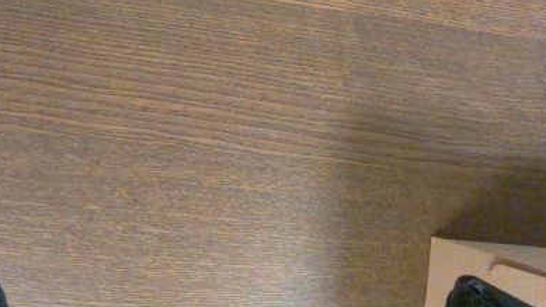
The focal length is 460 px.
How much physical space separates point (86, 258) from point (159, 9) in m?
0.17

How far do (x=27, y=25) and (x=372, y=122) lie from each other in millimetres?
235

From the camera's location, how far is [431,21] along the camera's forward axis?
33.3 cm

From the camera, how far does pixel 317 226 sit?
0.31m

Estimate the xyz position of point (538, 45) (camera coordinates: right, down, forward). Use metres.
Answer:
(0.196, -0.081, 0.353)

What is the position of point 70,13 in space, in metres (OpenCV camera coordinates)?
(-0.129, -0.089, 0.276)

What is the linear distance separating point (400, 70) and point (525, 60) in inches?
3.92

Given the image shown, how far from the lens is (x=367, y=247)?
0.32 metres

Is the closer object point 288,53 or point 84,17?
point 84,17

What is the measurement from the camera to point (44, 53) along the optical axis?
0.27 metres

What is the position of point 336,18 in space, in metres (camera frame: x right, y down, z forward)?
(0.043, -0.093, 0.316)

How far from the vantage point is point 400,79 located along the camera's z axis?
0.33 metres

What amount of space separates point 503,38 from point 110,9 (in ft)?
0.92

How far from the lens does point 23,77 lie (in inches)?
10.58

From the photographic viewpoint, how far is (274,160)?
1.001 feet

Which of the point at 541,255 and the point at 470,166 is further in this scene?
the point at 470,166

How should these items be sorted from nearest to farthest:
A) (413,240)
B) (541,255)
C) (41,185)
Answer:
(41,185) → (541,255) → (413,240)

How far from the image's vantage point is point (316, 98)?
0.31 metres

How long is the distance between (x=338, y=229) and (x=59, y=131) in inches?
7.60

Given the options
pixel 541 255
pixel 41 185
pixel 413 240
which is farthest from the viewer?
pixel 413 240

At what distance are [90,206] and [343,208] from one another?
0.17 meters

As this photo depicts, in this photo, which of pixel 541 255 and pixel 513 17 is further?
pixel 513 17

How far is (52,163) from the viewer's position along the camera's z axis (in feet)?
0.89
